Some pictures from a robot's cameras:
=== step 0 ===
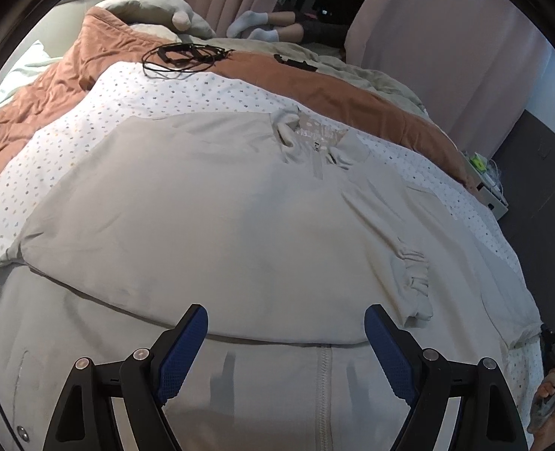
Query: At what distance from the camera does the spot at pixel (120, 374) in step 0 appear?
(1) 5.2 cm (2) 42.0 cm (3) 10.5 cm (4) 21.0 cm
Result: (1)
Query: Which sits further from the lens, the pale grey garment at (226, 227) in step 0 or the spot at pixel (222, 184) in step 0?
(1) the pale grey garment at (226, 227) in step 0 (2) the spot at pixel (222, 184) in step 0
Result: (2)
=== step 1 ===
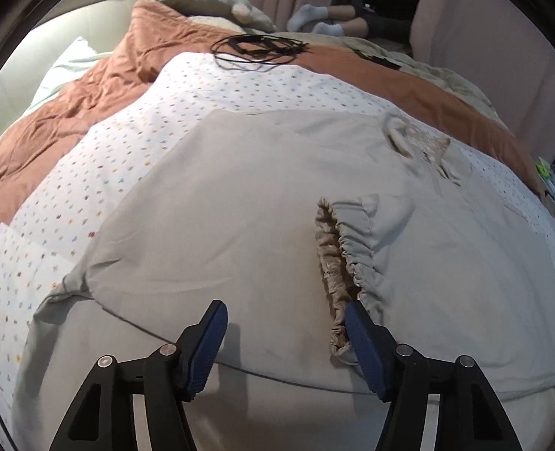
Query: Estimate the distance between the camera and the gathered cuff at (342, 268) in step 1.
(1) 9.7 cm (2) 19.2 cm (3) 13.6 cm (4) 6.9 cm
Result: (3)
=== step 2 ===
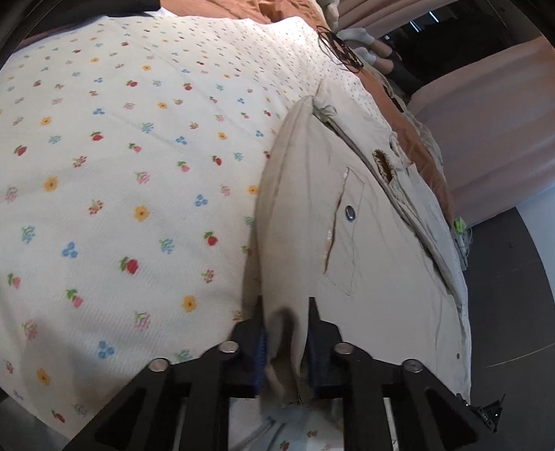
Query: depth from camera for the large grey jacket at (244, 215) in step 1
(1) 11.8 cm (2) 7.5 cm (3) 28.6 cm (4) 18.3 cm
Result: (4)
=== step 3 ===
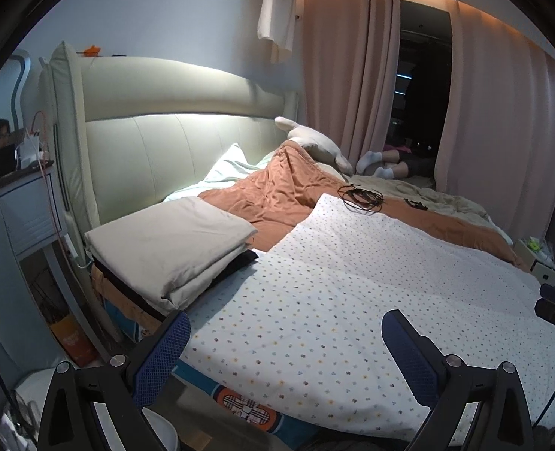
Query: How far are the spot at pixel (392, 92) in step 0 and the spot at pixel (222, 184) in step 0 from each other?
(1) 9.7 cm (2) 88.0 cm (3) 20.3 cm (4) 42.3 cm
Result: (2)
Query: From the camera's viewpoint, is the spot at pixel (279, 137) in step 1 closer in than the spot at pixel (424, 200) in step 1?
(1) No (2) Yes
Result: (1)
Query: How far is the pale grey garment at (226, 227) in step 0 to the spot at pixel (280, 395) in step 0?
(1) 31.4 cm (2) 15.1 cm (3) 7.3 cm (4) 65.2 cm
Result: (2)
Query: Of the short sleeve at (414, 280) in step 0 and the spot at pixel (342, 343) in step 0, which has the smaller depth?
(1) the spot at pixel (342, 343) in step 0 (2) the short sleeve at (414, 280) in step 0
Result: (1)
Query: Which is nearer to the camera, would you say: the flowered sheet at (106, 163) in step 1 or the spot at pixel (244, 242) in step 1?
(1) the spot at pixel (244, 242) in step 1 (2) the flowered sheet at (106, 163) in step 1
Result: (1)
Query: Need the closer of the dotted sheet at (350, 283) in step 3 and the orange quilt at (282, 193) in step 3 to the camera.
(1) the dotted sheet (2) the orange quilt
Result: (1)
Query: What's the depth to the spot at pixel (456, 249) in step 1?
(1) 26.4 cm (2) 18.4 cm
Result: (2)
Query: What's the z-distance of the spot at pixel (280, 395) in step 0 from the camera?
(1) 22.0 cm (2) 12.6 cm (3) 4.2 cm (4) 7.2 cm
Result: (2)
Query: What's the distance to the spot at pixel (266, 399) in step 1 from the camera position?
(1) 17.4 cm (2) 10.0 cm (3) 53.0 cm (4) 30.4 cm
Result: (2)
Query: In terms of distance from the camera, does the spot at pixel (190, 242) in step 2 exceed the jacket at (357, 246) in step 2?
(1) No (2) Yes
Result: (1)
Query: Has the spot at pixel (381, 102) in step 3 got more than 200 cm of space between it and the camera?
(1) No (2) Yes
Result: (1)
